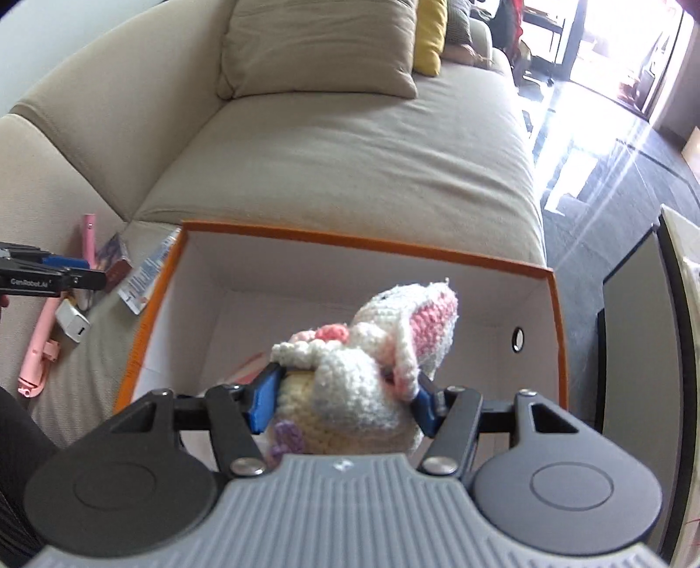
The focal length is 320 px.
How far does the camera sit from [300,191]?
16.18 inches

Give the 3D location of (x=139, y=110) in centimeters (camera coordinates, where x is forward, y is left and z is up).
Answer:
(43.8, 37.4, 33.4)

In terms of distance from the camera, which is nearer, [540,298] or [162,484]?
[162,484]

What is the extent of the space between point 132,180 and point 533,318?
61.8 cm

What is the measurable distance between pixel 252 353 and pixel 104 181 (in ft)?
1.350

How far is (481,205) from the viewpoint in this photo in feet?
1.321

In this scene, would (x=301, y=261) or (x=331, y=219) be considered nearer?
(x=301, y=261)

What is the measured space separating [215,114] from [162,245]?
0.418 metres

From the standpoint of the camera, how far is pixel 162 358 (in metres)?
0.232

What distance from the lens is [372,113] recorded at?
0.494 m

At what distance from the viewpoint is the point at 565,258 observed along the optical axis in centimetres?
86.7

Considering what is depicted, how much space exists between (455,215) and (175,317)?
33.6 centimetres

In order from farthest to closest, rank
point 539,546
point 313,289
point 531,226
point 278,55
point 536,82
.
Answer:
point 536,82, point 278,55, point 531,226, point 313,289, point 539,546

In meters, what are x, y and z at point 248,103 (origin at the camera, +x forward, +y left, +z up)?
(0.564, 0.197, 0.387)

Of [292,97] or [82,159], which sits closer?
[82,159]

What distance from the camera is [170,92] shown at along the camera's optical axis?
48.6cm

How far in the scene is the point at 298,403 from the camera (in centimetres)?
11.0

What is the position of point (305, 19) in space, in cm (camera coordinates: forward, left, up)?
(48.0, 8.1, 55.0)

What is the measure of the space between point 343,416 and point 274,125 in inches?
20.79

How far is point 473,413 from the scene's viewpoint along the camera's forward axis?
77 millimetres

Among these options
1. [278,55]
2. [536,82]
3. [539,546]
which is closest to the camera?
[539,546]

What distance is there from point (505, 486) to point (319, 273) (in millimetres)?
241

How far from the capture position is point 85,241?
350mm
